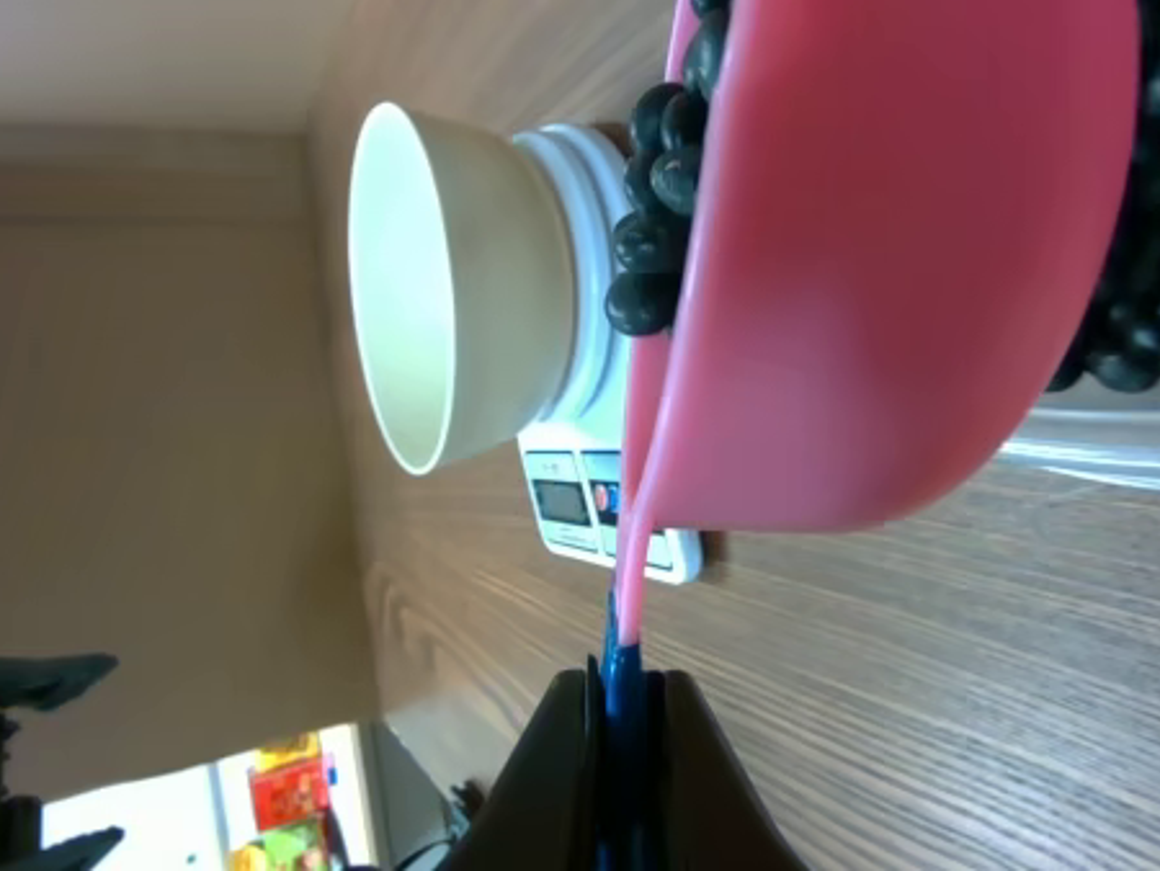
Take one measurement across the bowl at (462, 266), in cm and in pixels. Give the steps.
Physical size ≈ 13.8 cm
Opposite edges: (461, 124), (461, 457)
Size in pixels = 457 - 124 = 333 px
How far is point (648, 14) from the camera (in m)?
0.36
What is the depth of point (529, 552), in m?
0.56
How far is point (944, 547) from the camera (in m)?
0.26
